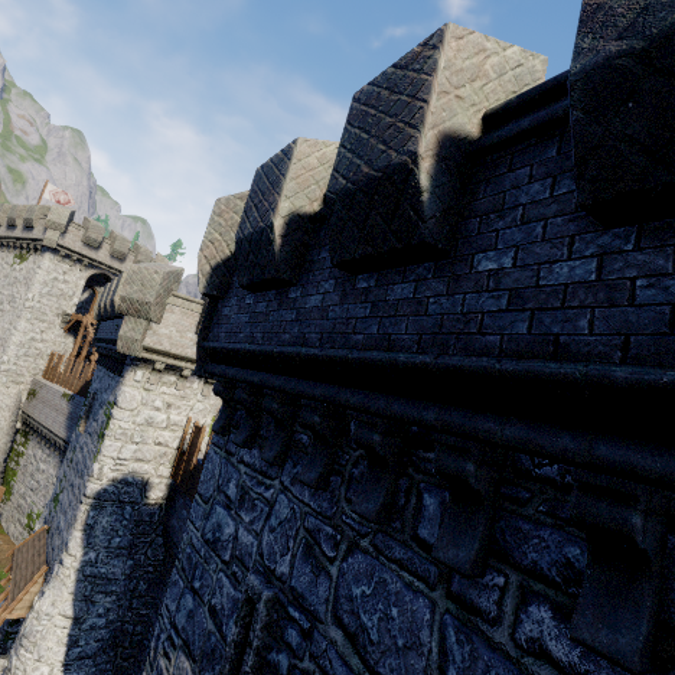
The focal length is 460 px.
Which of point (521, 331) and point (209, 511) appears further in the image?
point (209, 511)

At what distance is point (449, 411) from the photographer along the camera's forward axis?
10.4 feet

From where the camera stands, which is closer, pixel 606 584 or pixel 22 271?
pixel 606 584

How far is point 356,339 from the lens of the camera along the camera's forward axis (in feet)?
13.8

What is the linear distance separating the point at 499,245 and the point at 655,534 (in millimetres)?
1842

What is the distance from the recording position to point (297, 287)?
5.60 metres

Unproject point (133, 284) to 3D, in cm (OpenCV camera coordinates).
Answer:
(-716, -191, 1635)

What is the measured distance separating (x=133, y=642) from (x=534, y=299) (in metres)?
19.8

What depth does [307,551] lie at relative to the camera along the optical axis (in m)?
4.77

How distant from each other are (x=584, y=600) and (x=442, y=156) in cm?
294

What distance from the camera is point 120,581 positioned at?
16534 millimetres

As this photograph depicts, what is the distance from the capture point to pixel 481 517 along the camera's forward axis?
10.1ft

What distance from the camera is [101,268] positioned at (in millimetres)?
40144

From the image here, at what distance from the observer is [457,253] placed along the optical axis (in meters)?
3.42

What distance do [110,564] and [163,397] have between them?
576 cm

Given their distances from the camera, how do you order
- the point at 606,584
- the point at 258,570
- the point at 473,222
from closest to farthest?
the point at 606,584 → the point at 473,222 → the point at 258,570

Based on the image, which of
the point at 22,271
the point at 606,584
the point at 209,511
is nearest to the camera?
the point at 606,584

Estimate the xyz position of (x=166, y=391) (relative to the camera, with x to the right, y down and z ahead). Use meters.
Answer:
(-6.31, 1.94, 17.40)

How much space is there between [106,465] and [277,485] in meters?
13.3

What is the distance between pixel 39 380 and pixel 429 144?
40.1 meters

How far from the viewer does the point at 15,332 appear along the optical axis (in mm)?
35446

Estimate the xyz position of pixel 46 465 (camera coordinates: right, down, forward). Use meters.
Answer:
(-19.18, 8.33, 31.48)

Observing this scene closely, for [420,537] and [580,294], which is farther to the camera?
[420,537]
